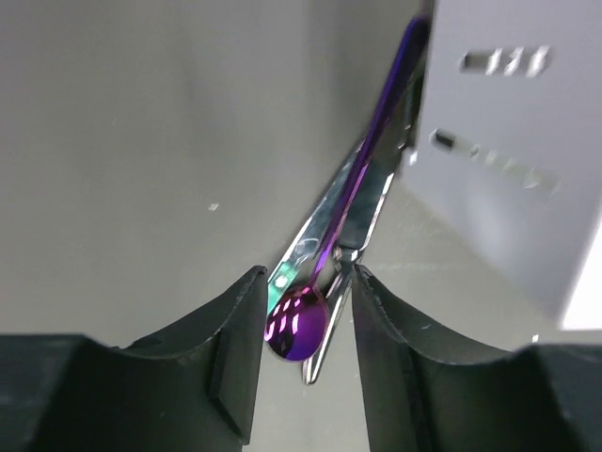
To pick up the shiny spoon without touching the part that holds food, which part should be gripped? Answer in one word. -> Handle
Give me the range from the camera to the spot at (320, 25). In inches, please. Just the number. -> 6.9
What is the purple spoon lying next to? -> The purple spoon is lying next to slim, shiny metal objects.
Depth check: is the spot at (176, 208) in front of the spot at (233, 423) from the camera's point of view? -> No.
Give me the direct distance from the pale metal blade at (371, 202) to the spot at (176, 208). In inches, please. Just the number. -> 4.4
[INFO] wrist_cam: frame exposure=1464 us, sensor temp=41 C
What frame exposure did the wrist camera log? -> 1464 us
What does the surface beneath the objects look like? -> It is a plain, smooth grey surface.
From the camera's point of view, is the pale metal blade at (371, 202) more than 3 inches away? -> Yes.
